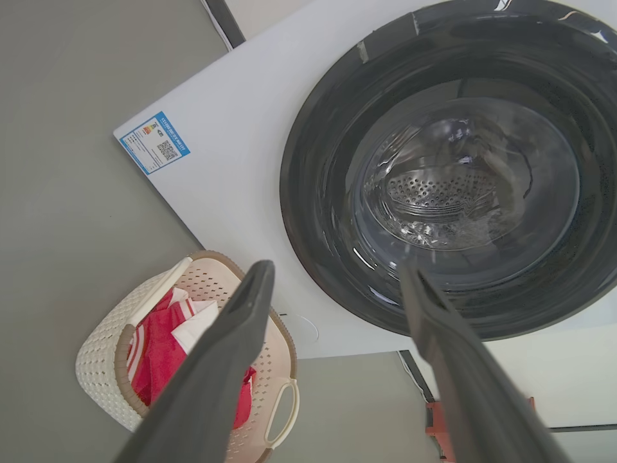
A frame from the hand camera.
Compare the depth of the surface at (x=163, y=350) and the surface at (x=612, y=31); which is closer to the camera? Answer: the surface at (x=612, y=31)
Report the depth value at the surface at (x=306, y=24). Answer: 393 mm
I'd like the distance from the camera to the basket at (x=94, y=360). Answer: 380 mm
